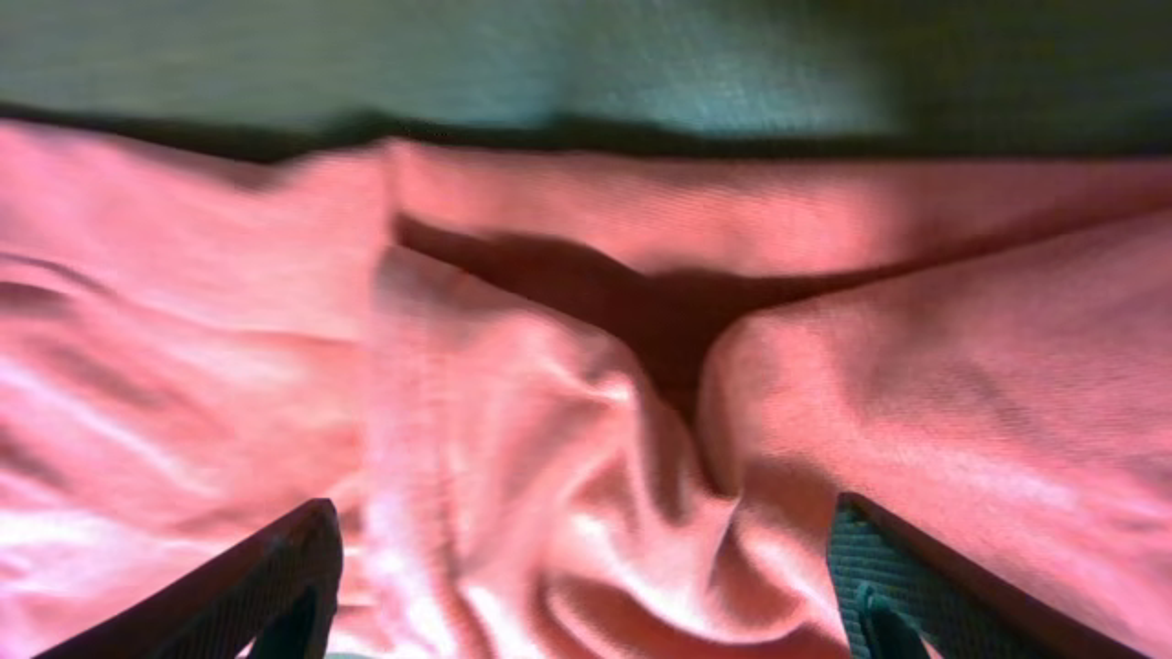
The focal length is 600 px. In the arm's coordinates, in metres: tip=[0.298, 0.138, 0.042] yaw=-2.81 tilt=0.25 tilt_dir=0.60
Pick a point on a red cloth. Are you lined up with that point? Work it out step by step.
Red cloth: at (579, 357)
Going straight down, the gripper lands at: (616, 431)
Error right in the image: about -0.008 m
Error up in the image: about 0.014 m
Image right, in the arm's axes = (cos(yaw), sin(yaw)) = (cos(-2.81), sin(-2.81)) = (-0.946, -0.326)
Image up, in the arm's axes = (-sin(yaw), cos(yaw)) = (0.326, -0.946)
Move = error right * image right + error up * image up = -0.008 * (-0.946, -0.326) + 0.014 * (0.326, -0.946) = (0.012, -0.011) m
New position = tip + move = (0.298, 0.138) + (0.012, -0.011) = (0.310, 0.127) m
Distance to move = sqrt(0.012^2 + (-0.011)^2) = 0.016 m
Lined up (within 0.02 m)? 0.016 < 0.02, so yes
